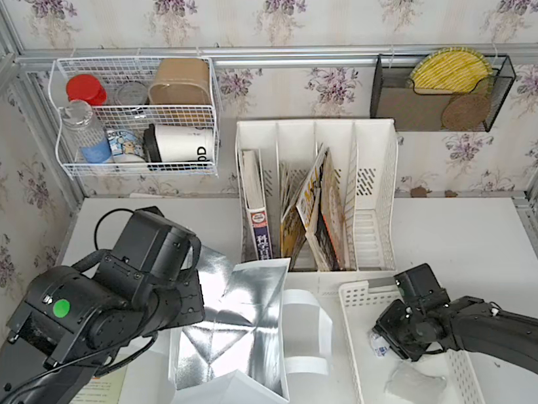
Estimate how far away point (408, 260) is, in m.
1.094
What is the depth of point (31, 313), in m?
0.395
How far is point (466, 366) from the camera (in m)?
0.860
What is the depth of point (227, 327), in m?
0.941
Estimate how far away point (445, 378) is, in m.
0.896
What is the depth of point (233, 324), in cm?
95.3
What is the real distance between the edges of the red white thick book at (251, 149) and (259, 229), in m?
0.191
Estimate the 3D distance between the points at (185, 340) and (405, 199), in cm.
67.7
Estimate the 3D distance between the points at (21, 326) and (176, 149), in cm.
61.0
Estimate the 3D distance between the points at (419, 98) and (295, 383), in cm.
60.6
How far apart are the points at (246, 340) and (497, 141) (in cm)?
76.0
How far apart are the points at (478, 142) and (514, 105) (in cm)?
11.5
